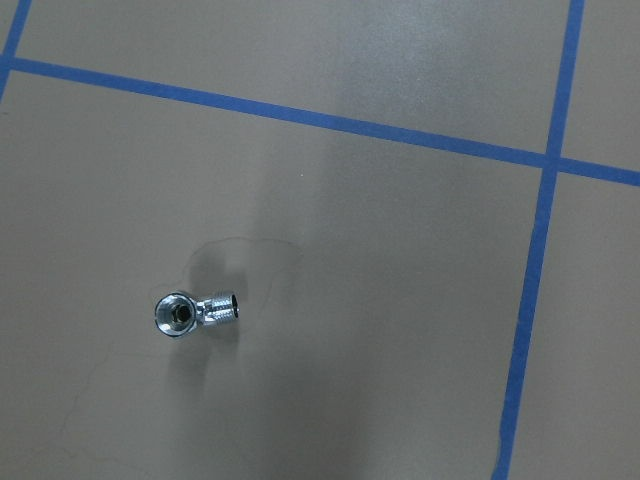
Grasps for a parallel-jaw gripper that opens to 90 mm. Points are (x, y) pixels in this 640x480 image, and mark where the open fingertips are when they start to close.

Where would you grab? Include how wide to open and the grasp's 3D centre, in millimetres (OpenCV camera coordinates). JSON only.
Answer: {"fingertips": [[195, 272], [215, 345]], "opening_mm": 47, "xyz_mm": [-71, 43, 286]}

